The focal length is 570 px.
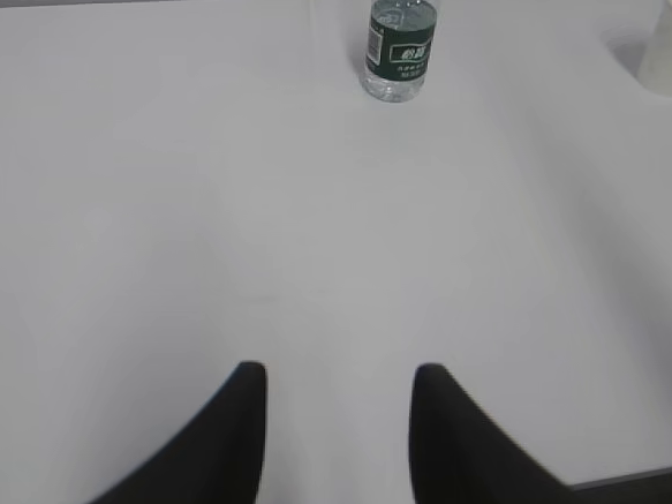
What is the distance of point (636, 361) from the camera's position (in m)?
0.381

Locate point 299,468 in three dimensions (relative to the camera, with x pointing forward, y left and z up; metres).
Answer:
(0.329, 0.021, -0.124)

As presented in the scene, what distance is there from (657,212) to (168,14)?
54.0cm

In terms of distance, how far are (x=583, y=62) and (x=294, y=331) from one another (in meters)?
0.452

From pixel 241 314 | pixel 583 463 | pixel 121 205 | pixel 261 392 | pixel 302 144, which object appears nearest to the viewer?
pixel 261 392

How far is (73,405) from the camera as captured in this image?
348mm

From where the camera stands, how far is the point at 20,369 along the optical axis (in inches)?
14.21

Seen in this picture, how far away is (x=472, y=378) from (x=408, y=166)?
0.666 ft

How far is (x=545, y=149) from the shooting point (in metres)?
0.518

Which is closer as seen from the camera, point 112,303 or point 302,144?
point 112,303

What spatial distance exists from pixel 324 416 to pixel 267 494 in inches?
2.13

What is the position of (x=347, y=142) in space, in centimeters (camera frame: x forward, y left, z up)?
(51.4, -1.1, 10.0)

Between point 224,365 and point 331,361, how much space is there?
0.069 metres

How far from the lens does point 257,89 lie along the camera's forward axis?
1.834ft

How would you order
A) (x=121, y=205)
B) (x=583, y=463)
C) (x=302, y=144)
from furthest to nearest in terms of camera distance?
(x=302, y=144) > (x=121, y=205) > (x=583, y=463)

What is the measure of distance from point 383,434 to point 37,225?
0.990 ft

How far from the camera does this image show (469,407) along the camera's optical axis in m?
0.100

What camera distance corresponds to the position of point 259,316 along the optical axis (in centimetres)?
39.2

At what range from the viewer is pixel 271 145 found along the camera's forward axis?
506 millimetres

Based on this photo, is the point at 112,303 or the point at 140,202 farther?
the point at 140,202

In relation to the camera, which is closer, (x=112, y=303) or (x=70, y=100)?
(x=112, y=303)

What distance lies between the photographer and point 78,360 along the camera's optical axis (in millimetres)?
366

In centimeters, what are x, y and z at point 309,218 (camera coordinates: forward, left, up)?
(45.2, 2.1, 2.7)
